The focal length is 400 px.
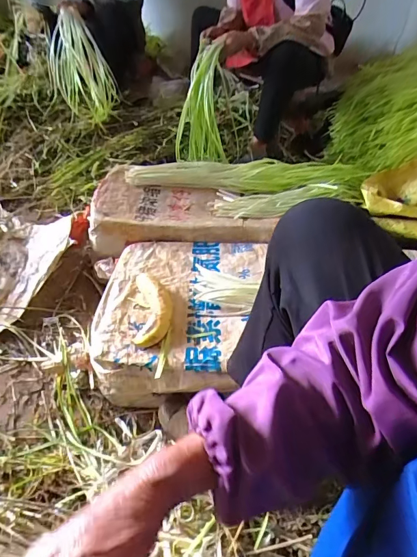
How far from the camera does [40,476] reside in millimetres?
635

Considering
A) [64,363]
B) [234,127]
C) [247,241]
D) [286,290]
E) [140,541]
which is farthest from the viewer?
[234,127]

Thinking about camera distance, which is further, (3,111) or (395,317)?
(3,111)

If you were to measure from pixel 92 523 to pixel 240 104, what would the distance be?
159.2 centimetres

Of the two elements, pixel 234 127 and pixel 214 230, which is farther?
pixel 234 127

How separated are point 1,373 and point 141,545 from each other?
722mm

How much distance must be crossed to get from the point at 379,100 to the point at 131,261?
40.64 inches

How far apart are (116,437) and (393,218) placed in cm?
80.2

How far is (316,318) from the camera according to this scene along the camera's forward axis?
1.220ft

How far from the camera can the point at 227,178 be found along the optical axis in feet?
3.791

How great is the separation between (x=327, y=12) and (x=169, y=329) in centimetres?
114.5

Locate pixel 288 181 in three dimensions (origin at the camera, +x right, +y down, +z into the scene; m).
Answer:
(0.222, -0.268, 1.118)

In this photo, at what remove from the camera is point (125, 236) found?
96.0cm

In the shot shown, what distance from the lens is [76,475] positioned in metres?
0.634

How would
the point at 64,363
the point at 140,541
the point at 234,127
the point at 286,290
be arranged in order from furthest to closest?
the point at 234,127 > the point at 64,363 > the point at 286,290 > the point at 140,541

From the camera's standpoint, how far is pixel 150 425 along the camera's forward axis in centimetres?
76.0

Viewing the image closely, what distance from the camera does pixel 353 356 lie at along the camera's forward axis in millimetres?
314

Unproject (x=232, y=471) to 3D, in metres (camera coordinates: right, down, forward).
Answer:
(0.016, 0.128, 0.268)

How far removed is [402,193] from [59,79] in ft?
5.519

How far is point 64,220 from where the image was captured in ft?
3.278

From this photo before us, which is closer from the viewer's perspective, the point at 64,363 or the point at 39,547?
the point at 39,547

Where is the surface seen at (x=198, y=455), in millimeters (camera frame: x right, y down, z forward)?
(-7, 123, 280)

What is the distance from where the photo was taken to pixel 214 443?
0.279m
